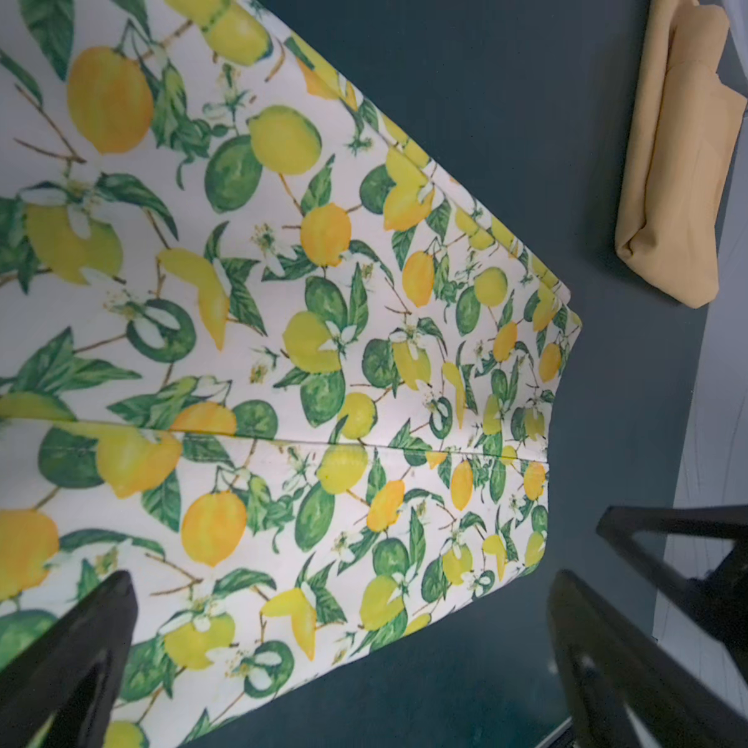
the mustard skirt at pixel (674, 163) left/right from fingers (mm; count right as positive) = 260
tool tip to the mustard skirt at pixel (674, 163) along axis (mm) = 287
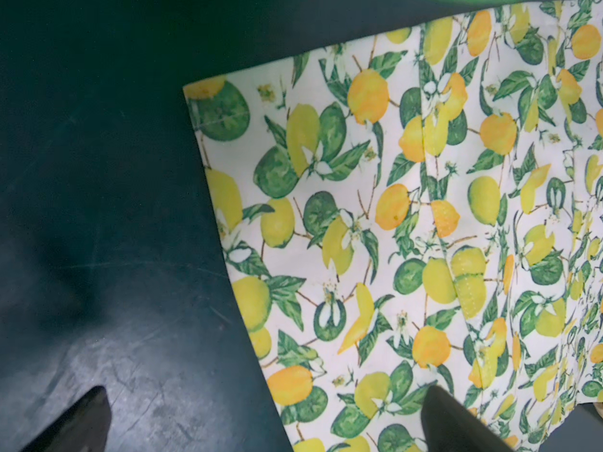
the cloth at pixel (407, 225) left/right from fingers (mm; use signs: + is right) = 77
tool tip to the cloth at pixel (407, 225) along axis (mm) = 92
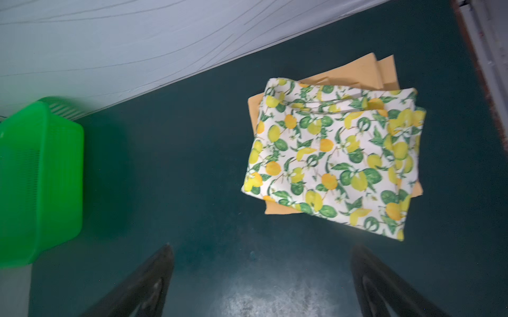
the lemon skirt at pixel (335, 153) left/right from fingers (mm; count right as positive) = 118
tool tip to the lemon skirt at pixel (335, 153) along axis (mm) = 181
